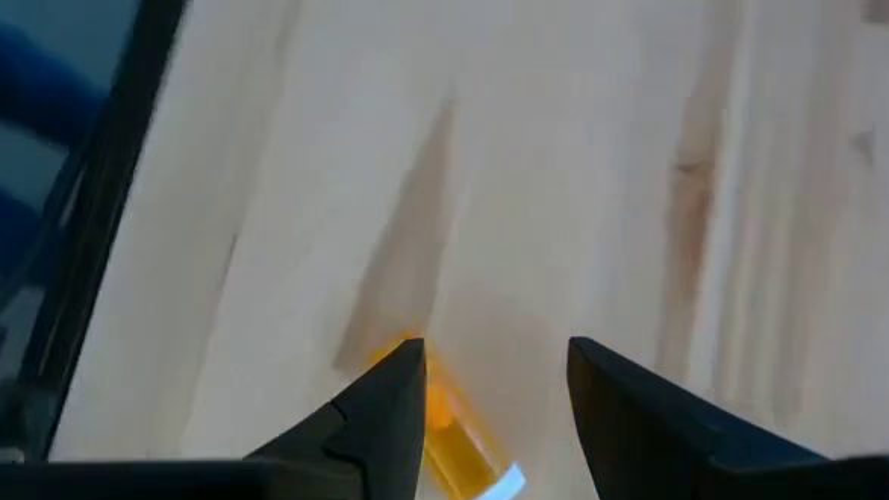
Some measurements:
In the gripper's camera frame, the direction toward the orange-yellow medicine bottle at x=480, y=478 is down.
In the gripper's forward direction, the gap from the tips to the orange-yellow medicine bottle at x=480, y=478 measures 1.3 inches.
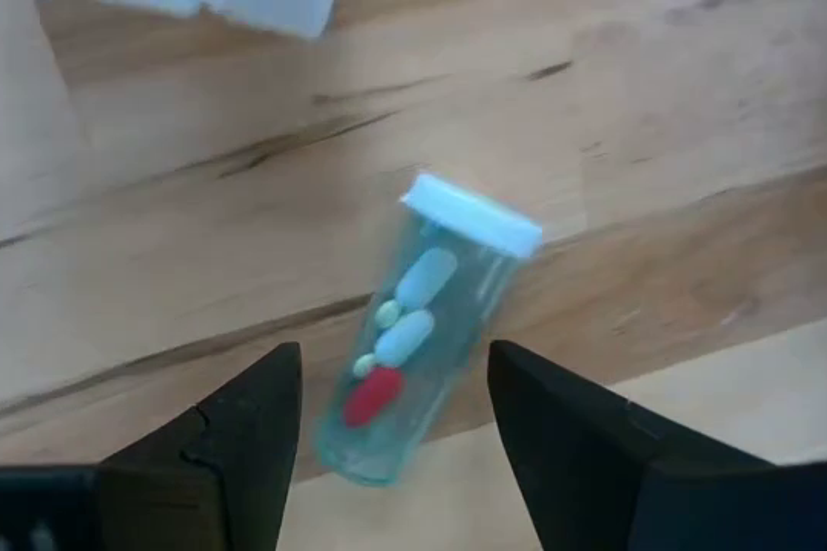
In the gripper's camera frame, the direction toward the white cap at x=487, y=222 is up.
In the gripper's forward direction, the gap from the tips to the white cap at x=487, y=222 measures 0.5 inches.
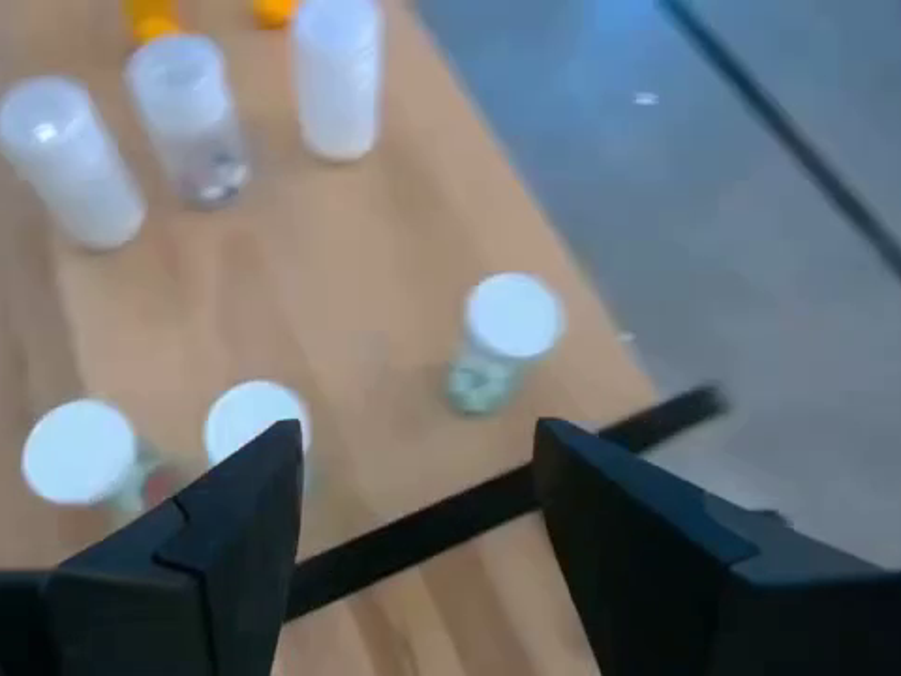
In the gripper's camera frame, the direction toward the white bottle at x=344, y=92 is up.
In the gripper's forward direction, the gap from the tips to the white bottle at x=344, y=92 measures 5.9 inches.
